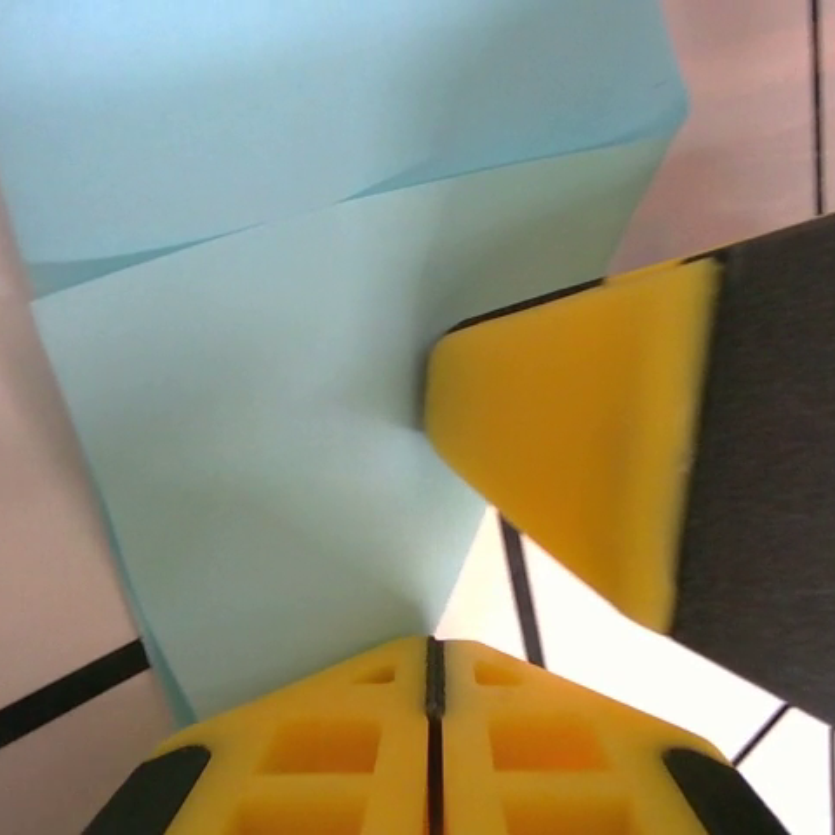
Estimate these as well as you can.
**Question:** How far must the fingertips go to be at the sheet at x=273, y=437?
**Answer:** Roughly 4.0 cm

